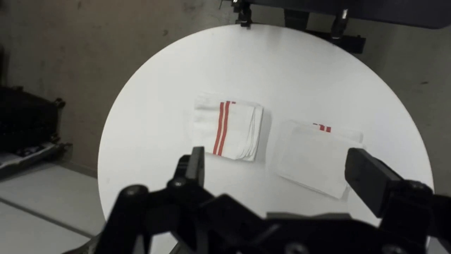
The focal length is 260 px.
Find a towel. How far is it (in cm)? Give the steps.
Position in the image: (227, 118)
Edges: (193, 120), (259, 134)
Apparent size = √((259 - 193)² + (134 - 120)²) = 67 px
True size ≈ 18.2 cm
Depth = focal length × true size / apparent size = 260 × 18.2 / 67 = 70.6 cm
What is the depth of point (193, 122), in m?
0.732
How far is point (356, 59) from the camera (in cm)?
60.3
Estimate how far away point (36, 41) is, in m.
1.894
